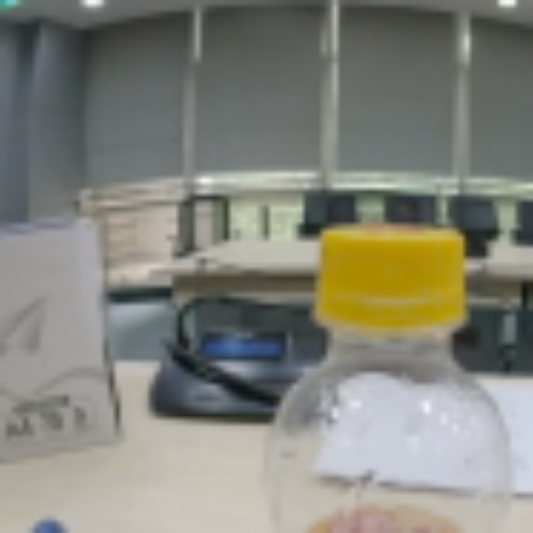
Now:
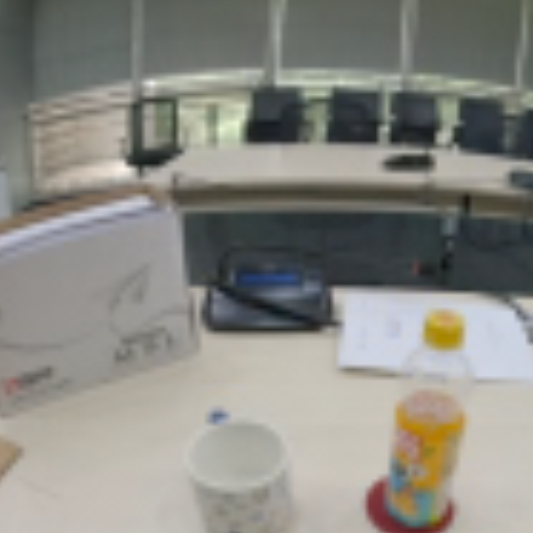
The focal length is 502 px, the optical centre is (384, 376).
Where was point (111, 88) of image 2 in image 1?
[163, 183]
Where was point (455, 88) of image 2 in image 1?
[513, 192]
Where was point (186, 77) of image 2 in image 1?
[239, 176]
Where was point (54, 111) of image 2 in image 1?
[105, 202]
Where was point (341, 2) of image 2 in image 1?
[392, 101]
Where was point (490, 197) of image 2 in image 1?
out of view
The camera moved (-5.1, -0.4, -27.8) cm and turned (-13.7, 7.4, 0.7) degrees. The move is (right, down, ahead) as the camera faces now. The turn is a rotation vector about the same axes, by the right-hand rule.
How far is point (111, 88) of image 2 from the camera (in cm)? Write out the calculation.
Same point in image 1: (163, 183)
Lens distortion: too large to triangulate
Estimated depth ≈ 382.5 cm
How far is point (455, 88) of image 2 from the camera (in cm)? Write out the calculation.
Same point in image 1: (513, 192)
Lens distortion: too large to triangulate
Estimated depth ≈ 474.6 cm
